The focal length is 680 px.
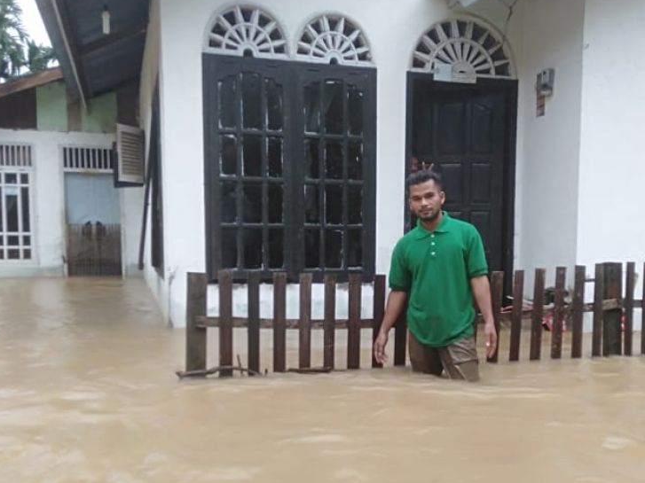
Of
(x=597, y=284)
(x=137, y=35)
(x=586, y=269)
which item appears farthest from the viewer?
(x=137, y=35)

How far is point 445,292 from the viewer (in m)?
4.28

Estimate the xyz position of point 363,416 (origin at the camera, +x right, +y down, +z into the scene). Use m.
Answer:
(0.23, 0.99, 3.80)

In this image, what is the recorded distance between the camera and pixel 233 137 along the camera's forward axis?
6.68 m

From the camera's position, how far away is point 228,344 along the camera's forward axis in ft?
15.0

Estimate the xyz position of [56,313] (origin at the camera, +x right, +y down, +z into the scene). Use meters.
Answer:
(-3.24, 0.89, 8.69)

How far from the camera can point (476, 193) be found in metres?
7.59

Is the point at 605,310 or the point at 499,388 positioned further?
the point at 605,310

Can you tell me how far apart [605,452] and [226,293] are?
251 centimetres

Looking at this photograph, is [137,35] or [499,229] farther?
[137,35]

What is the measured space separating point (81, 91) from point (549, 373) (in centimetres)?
1000

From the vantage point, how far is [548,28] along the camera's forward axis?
686 cm

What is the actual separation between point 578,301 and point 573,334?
0.85 ft

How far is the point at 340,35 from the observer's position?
6804 mm

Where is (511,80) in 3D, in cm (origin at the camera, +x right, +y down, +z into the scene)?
(209, -179, 735)

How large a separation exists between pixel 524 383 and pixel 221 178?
11.7ft

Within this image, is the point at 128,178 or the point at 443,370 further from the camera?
the point at 128,178

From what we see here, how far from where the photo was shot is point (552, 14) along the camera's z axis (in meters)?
6.82

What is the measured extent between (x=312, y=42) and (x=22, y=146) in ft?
28.6

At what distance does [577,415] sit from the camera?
3781 millimetres

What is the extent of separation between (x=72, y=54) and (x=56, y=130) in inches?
187

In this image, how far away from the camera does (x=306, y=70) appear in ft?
22.2

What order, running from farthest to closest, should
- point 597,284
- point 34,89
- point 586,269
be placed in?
point 34,89 → point 586,269 → point 597,284
